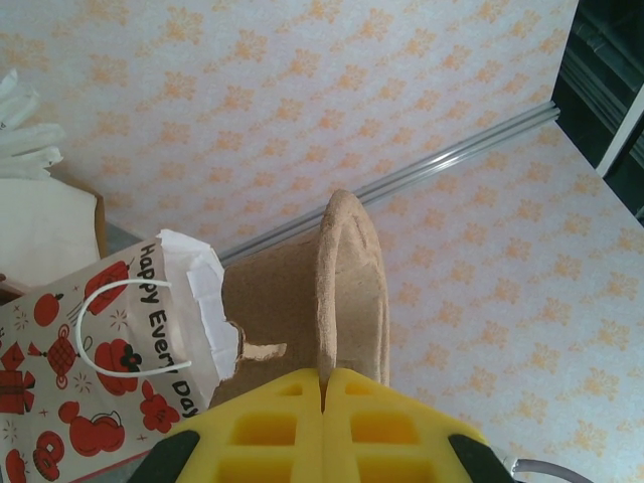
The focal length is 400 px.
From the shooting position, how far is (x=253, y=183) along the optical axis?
846mm

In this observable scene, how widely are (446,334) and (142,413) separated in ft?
2.039

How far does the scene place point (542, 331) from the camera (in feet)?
2.498

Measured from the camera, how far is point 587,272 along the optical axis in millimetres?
771

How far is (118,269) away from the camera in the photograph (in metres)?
0.410

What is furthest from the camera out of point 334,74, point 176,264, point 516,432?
point 516,432

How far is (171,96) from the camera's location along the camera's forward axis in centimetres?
60.5

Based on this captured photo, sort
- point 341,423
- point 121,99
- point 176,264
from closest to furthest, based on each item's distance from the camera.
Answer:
point 341,423
point 176,264
point 121,99

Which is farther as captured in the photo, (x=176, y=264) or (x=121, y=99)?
(x=121, y=99)

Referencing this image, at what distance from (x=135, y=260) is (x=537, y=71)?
0.834m

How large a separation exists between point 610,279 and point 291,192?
669 mm

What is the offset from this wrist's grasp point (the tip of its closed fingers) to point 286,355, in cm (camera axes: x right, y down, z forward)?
(-1.1, 0.0, 2.6)

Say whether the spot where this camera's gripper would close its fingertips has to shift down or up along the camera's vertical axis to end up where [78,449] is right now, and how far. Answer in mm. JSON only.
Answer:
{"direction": "down", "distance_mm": 177}

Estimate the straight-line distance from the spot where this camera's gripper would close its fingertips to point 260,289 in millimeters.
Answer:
42

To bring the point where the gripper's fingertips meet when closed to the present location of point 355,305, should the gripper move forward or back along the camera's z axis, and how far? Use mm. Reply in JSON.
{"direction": "forward", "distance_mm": 65}

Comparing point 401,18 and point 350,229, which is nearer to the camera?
point 350,229

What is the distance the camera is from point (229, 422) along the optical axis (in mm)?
67

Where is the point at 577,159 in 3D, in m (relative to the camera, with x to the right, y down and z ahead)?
(0.564, -0.180, 0.850)

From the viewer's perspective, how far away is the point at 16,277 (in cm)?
47.9

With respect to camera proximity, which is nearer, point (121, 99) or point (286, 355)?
point (286, 355)

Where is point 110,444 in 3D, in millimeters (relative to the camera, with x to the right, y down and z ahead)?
(-208, 203, 395)

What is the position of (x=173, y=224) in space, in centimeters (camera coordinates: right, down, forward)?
(-32.1, -3.9, 88.4)

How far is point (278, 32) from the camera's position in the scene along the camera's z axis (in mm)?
568

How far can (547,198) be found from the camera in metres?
0.843

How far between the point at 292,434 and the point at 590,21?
3.185 metres

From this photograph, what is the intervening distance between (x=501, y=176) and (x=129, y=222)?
2.705ft
